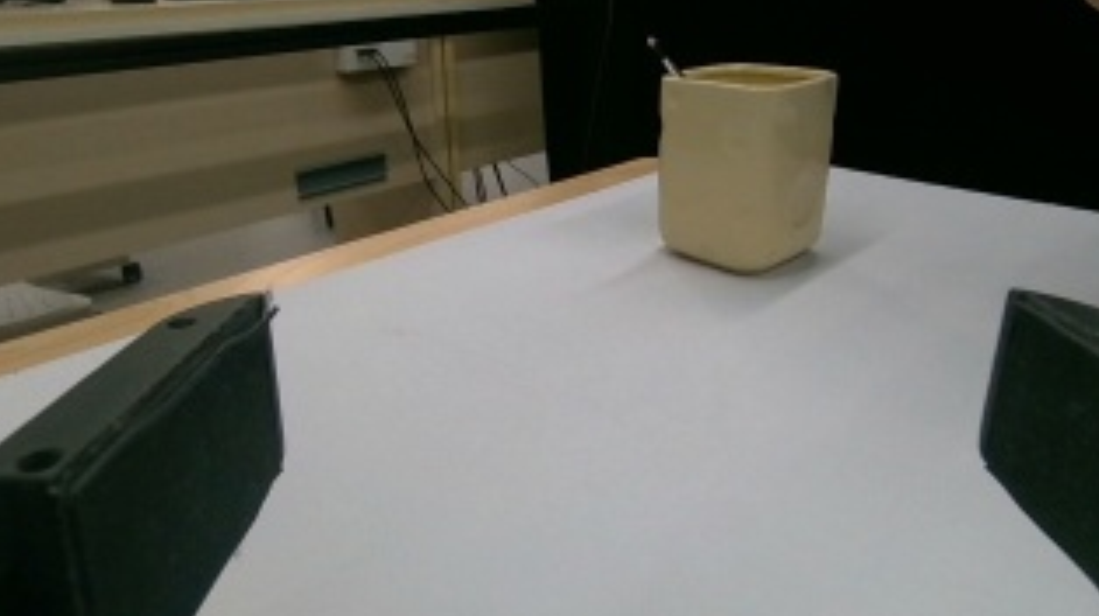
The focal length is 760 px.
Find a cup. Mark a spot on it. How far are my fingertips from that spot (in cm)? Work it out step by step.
Where the fingertips would meet: pixel (616, 320), depth ≈ 11.2 cm
Cup: pixel (747, 162), depth ≈ 41.1 cm
Forward = object depth - fingertip depth = 41.1 - 11.2 = 29.9 cm
Right of the fingertips ≈ 10.0 cm
Down from the fingertips ≈ -6.8 cm
Distance = √(forward² + right² + down²) = √(29.9² + 10.0² + (-6.8)²) = 32.3 cm
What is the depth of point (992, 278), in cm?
43.0
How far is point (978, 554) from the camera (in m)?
0.233
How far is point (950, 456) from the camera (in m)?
0.279
